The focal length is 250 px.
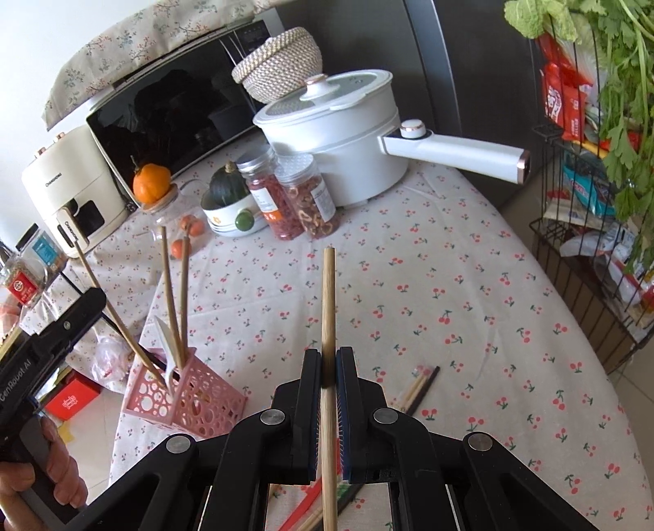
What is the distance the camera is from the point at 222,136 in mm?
616

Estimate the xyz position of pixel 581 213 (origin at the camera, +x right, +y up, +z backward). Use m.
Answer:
(0.371, 0.091, -0.319)

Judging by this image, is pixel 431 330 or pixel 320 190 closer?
pixel 431 330

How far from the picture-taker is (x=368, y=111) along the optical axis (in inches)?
14.64

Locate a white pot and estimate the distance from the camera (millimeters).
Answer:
(339,135), 386 millimeters

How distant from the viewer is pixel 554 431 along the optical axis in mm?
173

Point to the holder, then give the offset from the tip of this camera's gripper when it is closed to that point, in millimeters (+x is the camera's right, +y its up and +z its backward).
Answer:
(196, 404), offset (-120, -81, -106)

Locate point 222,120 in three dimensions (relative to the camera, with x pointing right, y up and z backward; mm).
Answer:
(-241, 353, -595)

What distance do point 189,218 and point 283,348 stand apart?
0.413 metres

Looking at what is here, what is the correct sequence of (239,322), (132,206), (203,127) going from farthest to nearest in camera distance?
(132,206) > (203,127) > (239,322)

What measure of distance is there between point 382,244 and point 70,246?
74.7cm

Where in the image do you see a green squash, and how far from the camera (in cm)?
[228, 186], 49.4 cm

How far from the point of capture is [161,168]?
0.480 meters

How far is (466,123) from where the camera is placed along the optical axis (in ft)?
1.741

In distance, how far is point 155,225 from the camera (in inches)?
20.27

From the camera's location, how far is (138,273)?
2.186 feet

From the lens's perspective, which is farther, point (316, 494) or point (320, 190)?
point (320, 190)

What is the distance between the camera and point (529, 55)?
1.807 feet

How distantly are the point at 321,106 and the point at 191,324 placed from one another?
0.363 m
